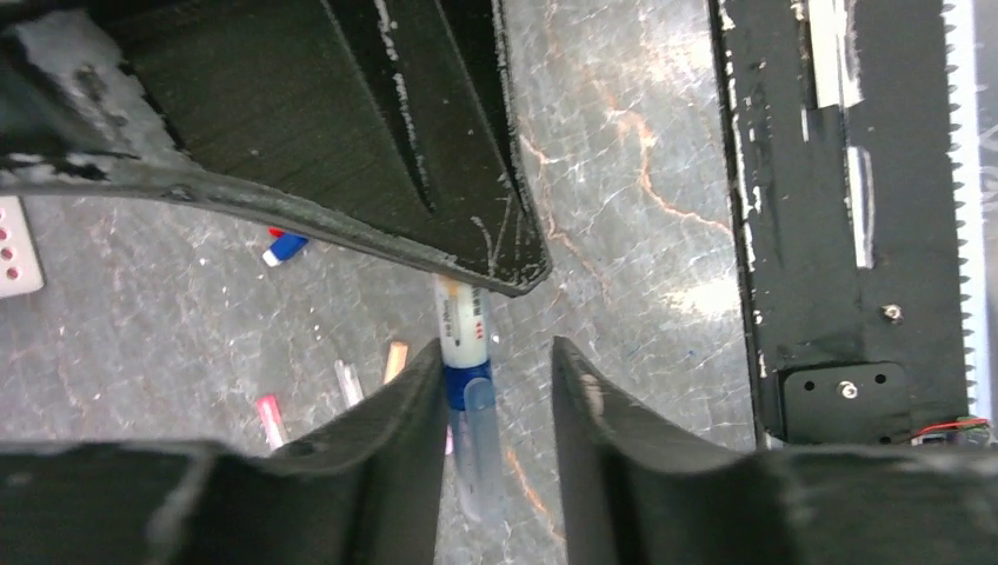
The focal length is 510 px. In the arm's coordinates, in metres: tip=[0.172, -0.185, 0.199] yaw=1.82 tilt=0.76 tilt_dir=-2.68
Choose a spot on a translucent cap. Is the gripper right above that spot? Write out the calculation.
Translucent cap: at (477, 436)
Spot straight below the gripper: (500, 347)
Gap right in the image ≈ 0.002 m
Gap up in the image ≈ -0.013 m
Image right, in the arm's axes = (cos(yaw), sin(yaw)) = (cos(1.82), sin(1.82)) = (-0.247, 0.969)
Image up, in the arm's axes = (-sin(yaw), cos(yaw)) = (-0.969, -0.247)
Move = gap right * image right + gap up * image up = 0.002 * (-0.247, 0.969) + (-0.013) * (-0.969, -0.247) = (0.012, 0.005) m
Goal = tip + move = (0.172, -0.185) + (0.012, 0.005) = (0.184, -0.180) m
Length of the move = sqrt(0.012^2 + 0.005^2) = 0.013 m
Lined up (within 0.02 m)? 0.013 < 0.02, so yes
